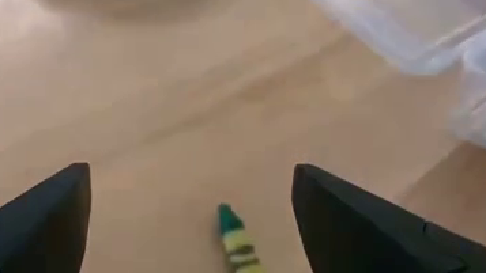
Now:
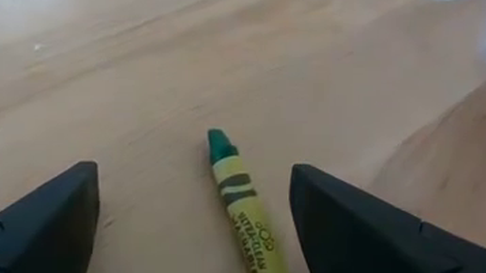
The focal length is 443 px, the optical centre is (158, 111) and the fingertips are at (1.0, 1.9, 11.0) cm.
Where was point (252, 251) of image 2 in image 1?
out of view
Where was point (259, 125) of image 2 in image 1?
[257, 201]
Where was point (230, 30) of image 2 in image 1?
[235, 109]
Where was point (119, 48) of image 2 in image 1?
[139, 132]
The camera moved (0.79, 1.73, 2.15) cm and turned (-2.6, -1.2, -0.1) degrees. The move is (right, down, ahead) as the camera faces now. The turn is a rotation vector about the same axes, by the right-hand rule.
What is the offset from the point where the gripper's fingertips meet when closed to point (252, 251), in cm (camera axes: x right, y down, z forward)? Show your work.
Same point in image 1: out of view, so can't triangulate
Depth ~ 9.4 cm
Right of the camera = (x - centre x) * depth / focal length = (252 - 158) * 9.4 / 443 = 2.0 cm
Down from the camera = (y - centre y) * depth / focal length = (251 - 111) * 9.4 / 443 = 3.0 cm
From the fingertips = (right, down, depth) - fingertips = (2.0, 3.0, 9.4) - (1.0, 1.9, 11.0) = (1.0, 1.1, -1.6) cm
Between the fingers? yes
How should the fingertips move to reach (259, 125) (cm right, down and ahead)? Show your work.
Same point in image 1: (257, 201)
Lens distortion: small
Corrected for the turn = (257, 201) rotated by (2.6, 1.2, 0.1) degrees = (266, 181)
Disparity in y = 181 - 125 = 56 px
Pixels from centre = 181 - 111 = 70 px
Depth = (focal length * move down - pixels from centre * move ahead) / disparity = (443 * 1.73 - 70 * 2.15) / 56 = (766.39 - 150.5) / 56 = 615.89 / 56 = 11.0 cm
Right of the camera = (x - centre x) * depth / focal length = (259 - 158) * 11.0 / 443 = 2.5 cm
Down from the camera = (y - centre y) * depth / focal length = (125 - 111) * 11.0 / 443 = 0.3 cm
From the fingertips = (right, down, depth) - fingertips = (2.5, 0.3, 11.0) - (1.0, 1.9, 11.0) = (1.5, -1.6, 0.0) cm
Between the fingers? maybe
